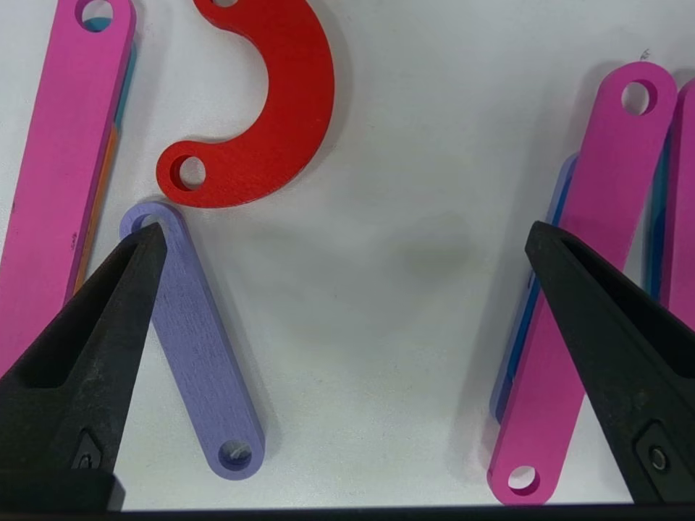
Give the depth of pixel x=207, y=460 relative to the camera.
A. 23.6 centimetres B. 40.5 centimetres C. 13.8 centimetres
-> C.
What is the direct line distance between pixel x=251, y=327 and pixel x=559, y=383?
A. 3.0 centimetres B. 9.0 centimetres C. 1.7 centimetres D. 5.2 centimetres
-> B.
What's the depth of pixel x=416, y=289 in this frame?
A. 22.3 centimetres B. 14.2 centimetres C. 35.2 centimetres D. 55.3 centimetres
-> B.
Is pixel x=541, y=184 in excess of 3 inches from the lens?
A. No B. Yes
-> B.
